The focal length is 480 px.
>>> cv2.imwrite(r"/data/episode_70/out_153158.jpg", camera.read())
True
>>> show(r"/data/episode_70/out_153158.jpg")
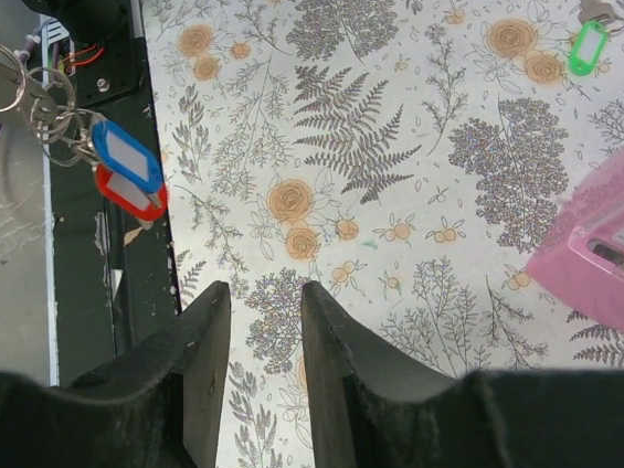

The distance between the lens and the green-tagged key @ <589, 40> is 41.4 cm.
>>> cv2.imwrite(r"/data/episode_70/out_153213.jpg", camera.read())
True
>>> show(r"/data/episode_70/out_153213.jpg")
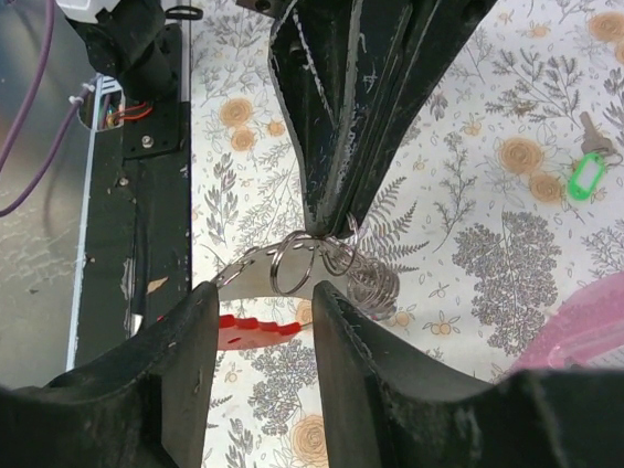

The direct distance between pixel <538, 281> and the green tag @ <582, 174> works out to 10.9 cm.
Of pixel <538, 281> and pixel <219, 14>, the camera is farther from pixel <219, 14>.
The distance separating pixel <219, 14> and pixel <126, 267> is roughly 35.8 cm.
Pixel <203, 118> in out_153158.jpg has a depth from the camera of 46.1 cm.
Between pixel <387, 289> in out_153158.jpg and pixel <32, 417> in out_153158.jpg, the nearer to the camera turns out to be pixel <32, 417> in out_153158.jpg.
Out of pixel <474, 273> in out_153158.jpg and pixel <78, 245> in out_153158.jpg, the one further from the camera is pixel <78, 245> in out_153158.jpg.
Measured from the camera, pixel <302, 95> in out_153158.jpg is 44.9 cm away.
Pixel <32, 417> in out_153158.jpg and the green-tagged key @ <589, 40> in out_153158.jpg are 48.7 cm apart.
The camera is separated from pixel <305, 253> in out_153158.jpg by 40.3 cm.
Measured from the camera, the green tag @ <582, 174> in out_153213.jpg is 45.6 cm away.
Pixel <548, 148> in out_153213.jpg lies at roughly 47.9 cm from the camera.
